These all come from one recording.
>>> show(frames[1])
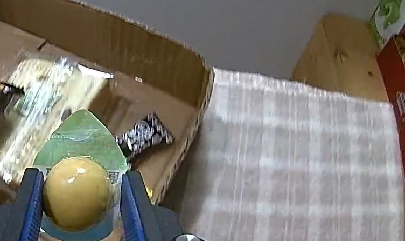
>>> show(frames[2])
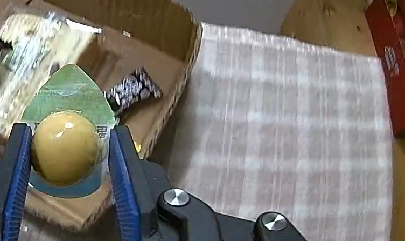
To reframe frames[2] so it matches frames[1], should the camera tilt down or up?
Up
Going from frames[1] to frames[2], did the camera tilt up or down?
Down
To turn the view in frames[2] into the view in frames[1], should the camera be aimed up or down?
Up
